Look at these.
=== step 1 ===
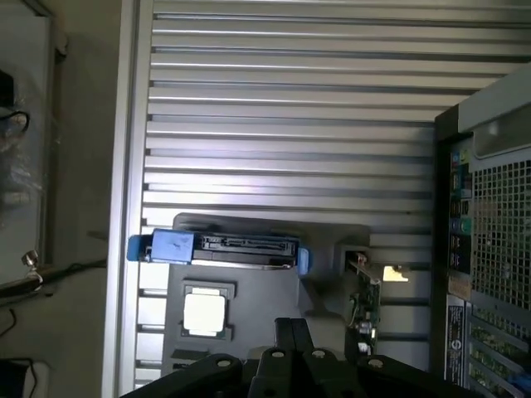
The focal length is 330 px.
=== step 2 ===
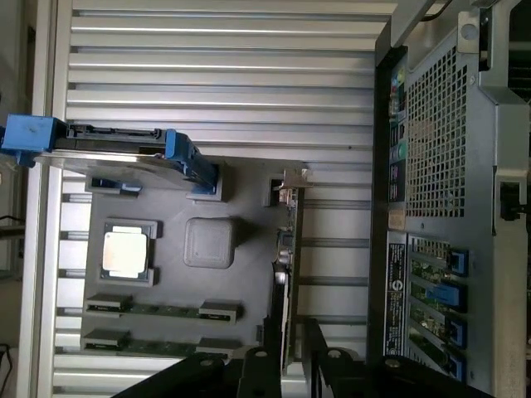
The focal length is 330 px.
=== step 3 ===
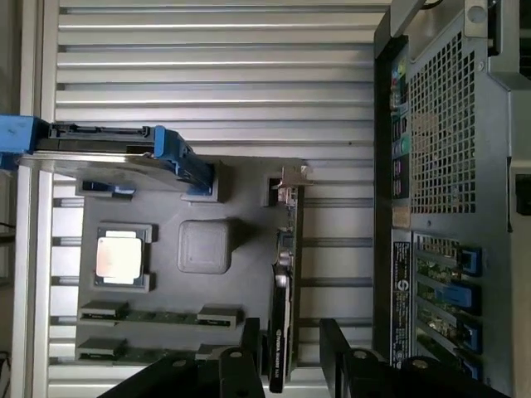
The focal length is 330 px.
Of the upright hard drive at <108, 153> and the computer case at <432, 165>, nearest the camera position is the upright hard drive.
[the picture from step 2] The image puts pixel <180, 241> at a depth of 33.3 cm.
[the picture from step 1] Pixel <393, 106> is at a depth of 37.2 cm.
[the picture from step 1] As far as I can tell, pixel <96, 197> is 120.3 cm from the camera.
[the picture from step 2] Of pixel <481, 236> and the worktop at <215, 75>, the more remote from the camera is the worktop at <215, 75>.
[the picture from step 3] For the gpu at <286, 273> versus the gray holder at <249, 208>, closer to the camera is the gpu.
